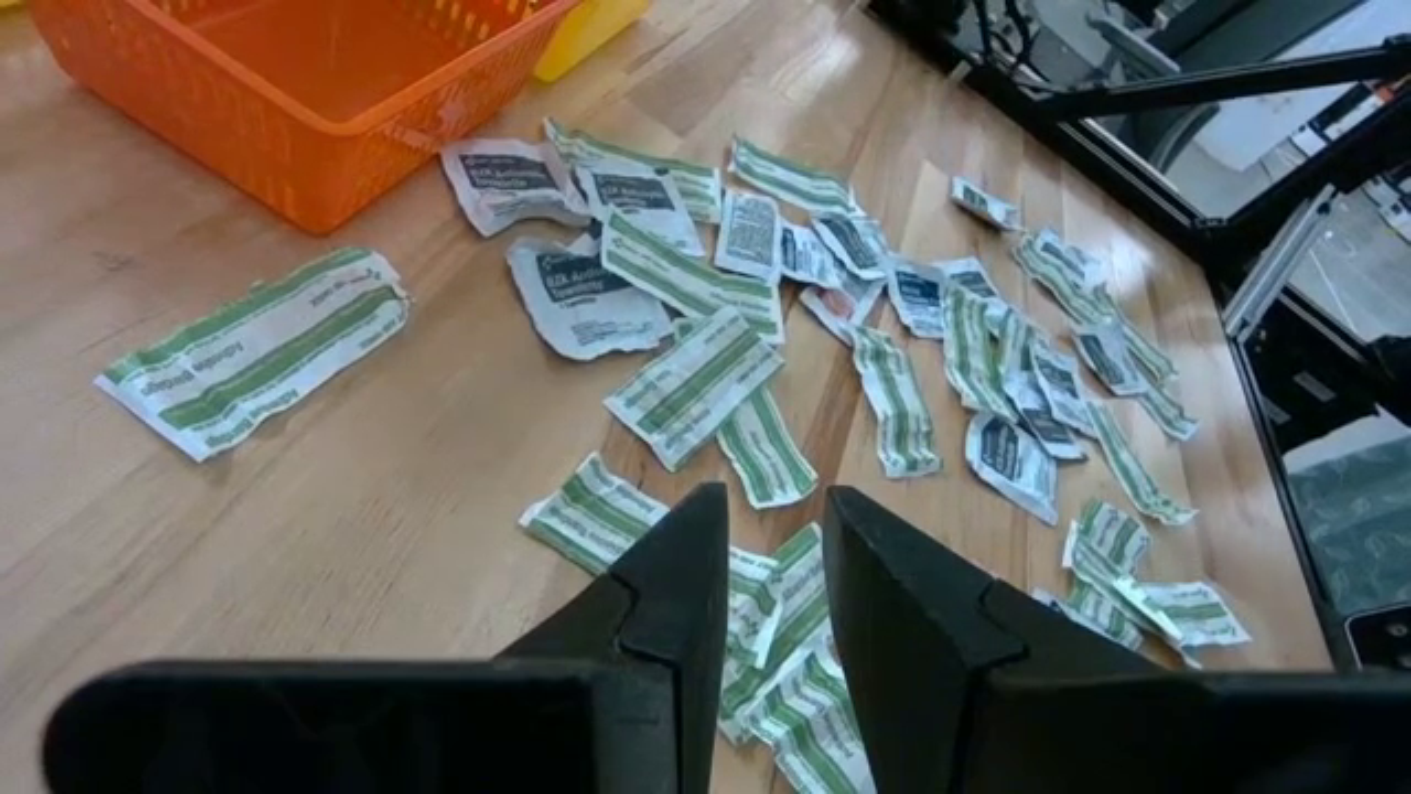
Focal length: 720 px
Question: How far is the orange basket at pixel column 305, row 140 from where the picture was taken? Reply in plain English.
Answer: The camera sees the orange basket at pixel column 305, row 140 at a depth of 19.0 cm.

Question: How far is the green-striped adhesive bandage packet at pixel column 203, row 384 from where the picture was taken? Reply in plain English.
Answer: The camera sees the green-striped adhesive bandage packet at pixel column 203, row 384 at a depth of 19.2 cm.

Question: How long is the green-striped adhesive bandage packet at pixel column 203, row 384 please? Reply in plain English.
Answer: The longest visible dimension of the green-striped adhesive bandage packet at pixel column 203, row 384 is 8.2 cm.

